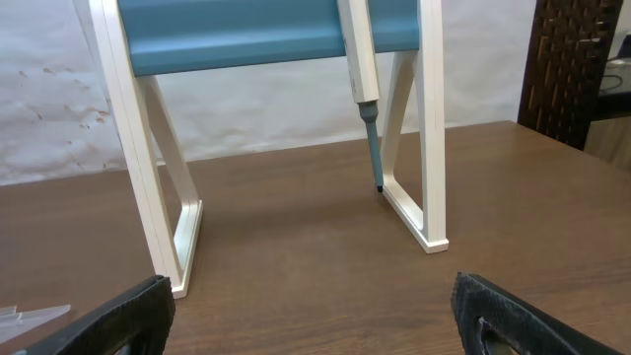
Tell the distance of the fingers tips to the legs located at (148, 177). ~250 mm
